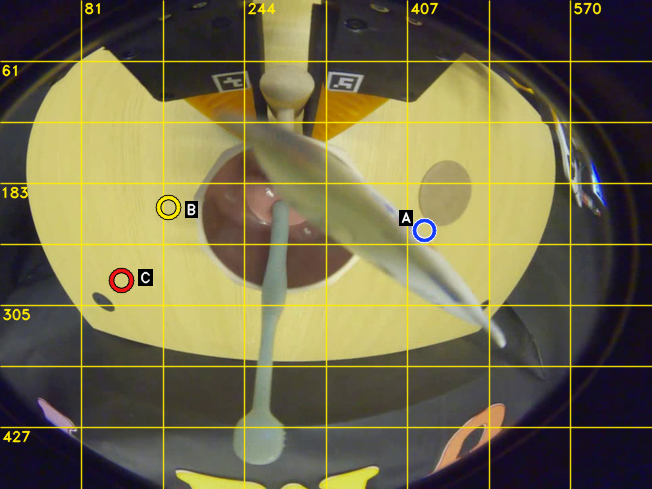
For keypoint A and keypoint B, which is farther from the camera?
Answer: keypoint A
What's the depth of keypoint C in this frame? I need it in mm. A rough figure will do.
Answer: 210
